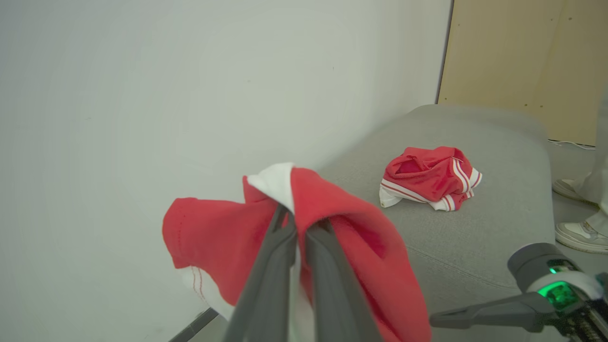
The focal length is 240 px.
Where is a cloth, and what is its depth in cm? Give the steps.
Pixel: (431, 176)
Opposite edges: (384, 175), (480, 180)
Span in pixels = sqrt((480 - 384)^2 + (180 - 175)^2) = 96 px
True span: about 18.5 cm
Distance from the camera = focal length * true span / span in pixels = 240 * 18.5 / 96 = 46.2 cm
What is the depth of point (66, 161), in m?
0.34
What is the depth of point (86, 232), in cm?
37.9
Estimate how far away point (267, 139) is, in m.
0.62
